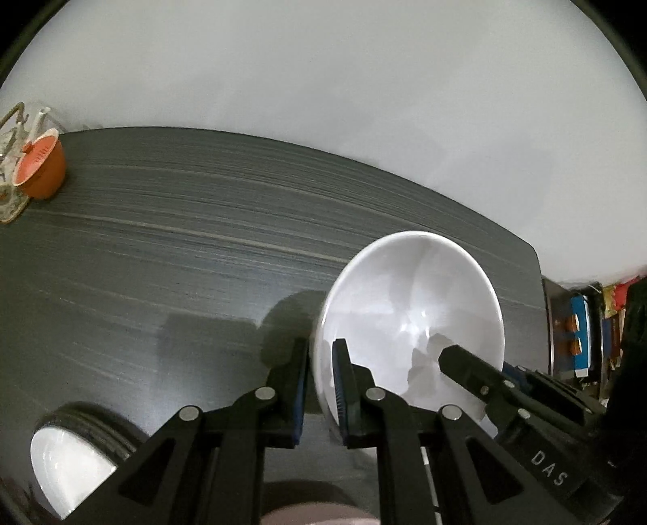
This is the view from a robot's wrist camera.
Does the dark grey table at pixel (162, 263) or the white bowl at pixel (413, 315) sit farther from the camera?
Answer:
the dark grey table
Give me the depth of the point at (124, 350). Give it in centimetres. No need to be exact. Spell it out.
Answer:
sixteen centimetres
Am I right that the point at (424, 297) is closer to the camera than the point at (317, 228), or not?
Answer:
yes
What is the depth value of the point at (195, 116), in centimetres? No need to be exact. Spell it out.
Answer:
twenty-three centimetres
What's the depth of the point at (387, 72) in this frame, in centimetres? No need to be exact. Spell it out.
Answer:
eighteen centimetres
